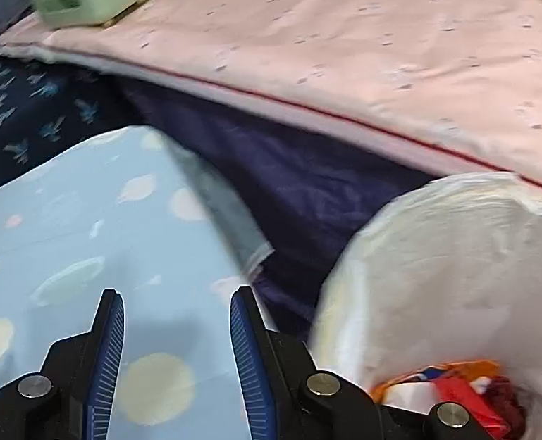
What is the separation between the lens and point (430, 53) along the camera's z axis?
40.0 cm

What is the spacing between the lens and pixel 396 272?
0.328 meters

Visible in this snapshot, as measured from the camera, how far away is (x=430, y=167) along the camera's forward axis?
33.8cm

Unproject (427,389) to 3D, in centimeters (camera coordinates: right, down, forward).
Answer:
(15.7, 16.2, 38.2)

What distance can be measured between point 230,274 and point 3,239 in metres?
0.248

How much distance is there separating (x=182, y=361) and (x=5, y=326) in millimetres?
166

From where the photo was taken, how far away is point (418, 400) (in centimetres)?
37.7

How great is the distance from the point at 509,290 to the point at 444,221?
0.370 feet

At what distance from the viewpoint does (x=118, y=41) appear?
54.9 centimetres

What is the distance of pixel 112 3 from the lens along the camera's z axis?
0.604 metres

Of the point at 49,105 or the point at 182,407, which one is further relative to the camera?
the point at 49,105

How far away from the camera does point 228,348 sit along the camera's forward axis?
10.78 inches

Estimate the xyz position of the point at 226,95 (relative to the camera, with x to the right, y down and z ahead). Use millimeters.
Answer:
(-44, -130, 442)

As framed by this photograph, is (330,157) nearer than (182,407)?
No

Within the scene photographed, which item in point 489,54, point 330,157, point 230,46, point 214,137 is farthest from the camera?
point 214,137

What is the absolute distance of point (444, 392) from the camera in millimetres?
372

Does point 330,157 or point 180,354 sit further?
point 330,157

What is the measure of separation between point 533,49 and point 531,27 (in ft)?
0.197

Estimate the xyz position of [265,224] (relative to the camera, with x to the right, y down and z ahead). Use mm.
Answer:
(-11, 10, 873)

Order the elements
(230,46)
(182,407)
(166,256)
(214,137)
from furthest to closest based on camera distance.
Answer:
(214,137) > (230,46) > (166,256) > (182,407)

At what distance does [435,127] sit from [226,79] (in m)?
0.221

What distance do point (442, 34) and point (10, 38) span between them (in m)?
0.855

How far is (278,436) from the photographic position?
0.244 ft
